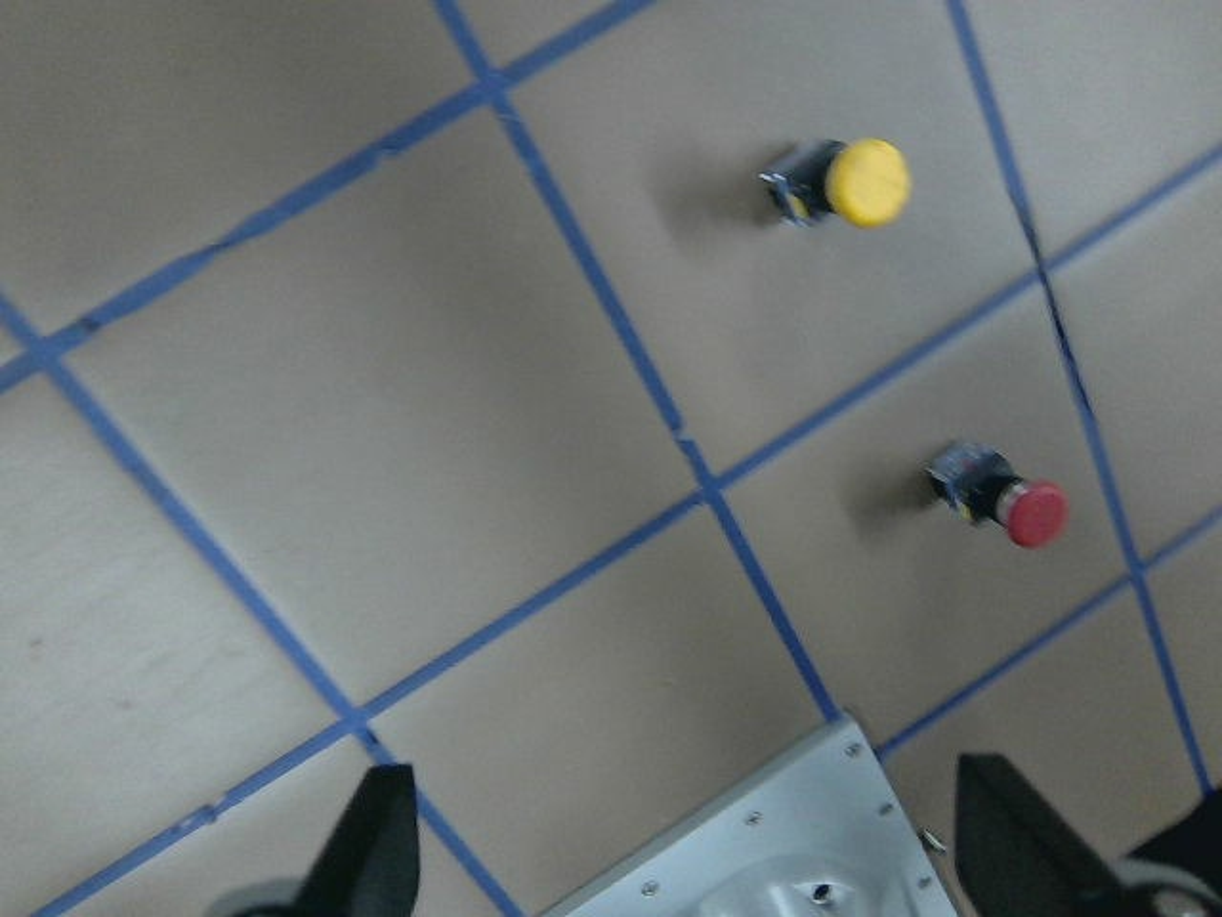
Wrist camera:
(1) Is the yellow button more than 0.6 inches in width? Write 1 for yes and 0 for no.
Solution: 1
